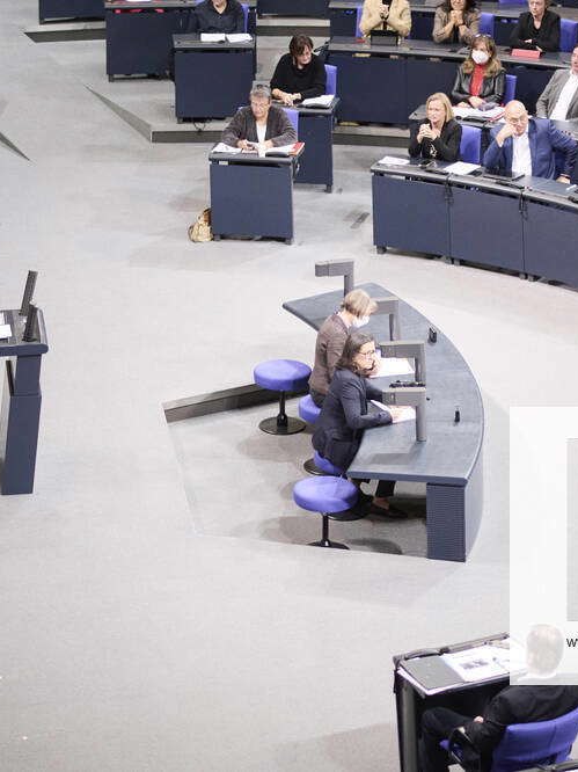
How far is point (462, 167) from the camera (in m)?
13.355
